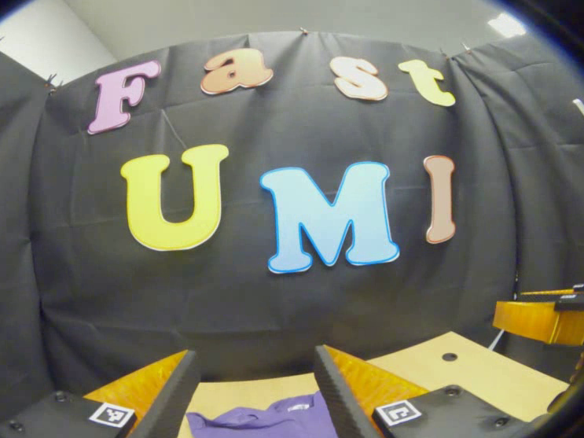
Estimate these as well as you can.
Depth reading at the point at x=313, y=329?
A) 46.7 cm
B) 69.2 cm
-> B
Depth reading at the point at x=446, y=153?
A) 79.9 cm
B) 37.8 cm
C) 116.1 cm
D) 55.0 cm
-> A
Depth reading at the point at x=392, y=104?
A) 134.5 cm
B) 77.2 cm
-> B
Depth reading at the point at x=245, y=336?
A) 38.8 cm
B) 110.4 cm
C) 65.5 cm
-> C
Depth reading at the point at x=213, y=106?
A) 17.0 cm
B) 70.1 cm
C) 142.6 cm
D) 34.5 cm
-> B
Depth reading at the point at x=147, y=115?
A) 66.4 cm
B) 142.9 cm
-> A
